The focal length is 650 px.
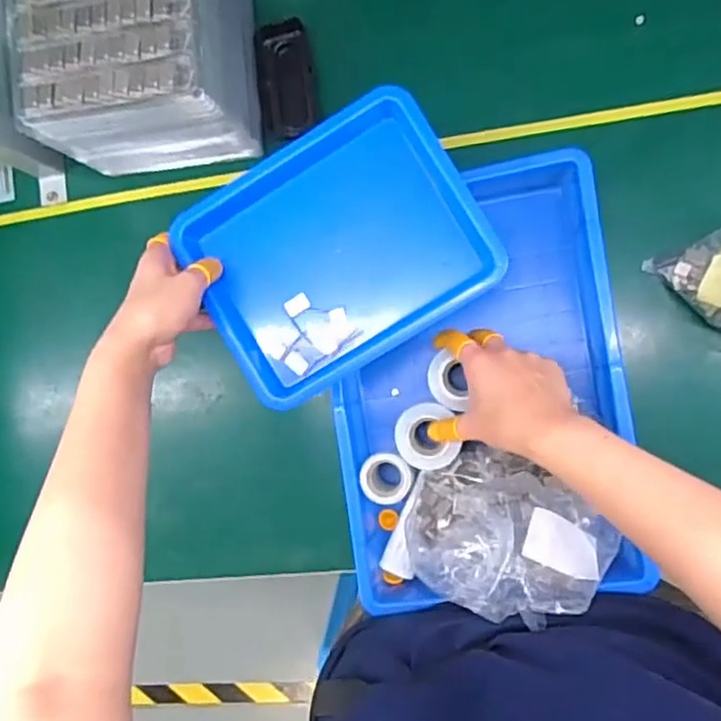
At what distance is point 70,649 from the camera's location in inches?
13.42

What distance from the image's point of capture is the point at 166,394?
25.93 inches

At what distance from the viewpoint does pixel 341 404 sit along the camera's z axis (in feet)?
1.861

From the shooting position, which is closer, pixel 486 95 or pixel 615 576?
pixel 615 576

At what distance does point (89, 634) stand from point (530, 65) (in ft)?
1.944

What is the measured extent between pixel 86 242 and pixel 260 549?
0.389m

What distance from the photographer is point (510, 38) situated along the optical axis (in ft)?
2.011

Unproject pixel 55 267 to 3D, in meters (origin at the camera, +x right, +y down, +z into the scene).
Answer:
(-0.341, -0.104, 0.722)

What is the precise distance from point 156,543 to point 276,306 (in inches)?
11.55

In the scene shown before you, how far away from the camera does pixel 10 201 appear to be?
2.318 ft

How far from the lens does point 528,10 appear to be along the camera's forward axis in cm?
60.9

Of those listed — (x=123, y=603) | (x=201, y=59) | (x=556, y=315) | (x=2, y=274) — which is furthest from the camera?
(x=2, y=274)

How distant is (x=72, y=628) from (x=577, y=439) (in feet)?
1.059

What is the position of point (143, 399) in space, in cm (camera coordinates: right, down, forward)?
(-14.6, 2.6, 43.6)

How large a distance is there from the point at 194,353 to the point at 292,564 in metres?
0.235

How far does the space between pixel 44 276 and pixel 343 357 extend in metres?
0.409

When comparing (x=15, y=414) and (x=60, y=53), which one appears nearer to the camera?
(x=60, y=53)

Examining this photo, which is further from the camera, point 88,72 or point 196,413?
point 196,413

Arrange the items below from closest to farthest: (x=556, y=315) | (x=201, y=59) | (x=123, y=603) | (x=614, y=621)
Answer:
(x=123, y=603) < (x=614, y=621) < (x=201, y=59) < (x=556, y=315)

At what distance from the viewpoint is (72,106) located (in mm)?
510

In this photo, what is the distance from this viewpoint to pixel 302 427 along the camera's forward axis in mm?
668

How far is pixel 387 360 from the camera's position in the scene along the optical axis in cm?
61.5

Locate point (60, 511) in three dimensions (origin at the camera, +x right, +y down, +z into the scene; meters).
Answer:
(-0.176, 0.088, 0.379)
